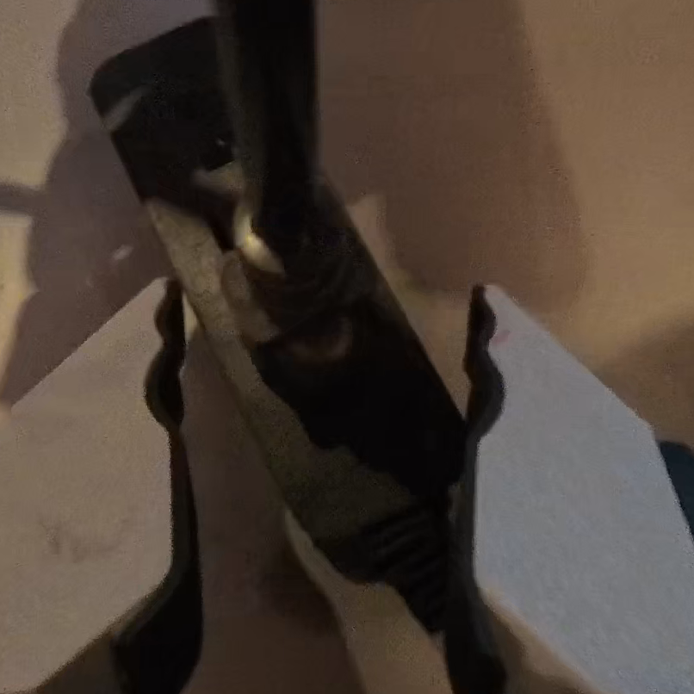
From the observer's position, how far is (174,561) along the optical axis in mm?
74

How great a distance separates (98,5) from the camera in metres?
0.187

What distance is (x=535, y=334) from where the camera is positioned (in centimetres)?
11.5

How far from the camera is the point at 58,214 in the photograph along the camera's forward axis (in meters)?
0.169

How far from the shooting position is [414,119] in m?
0.186
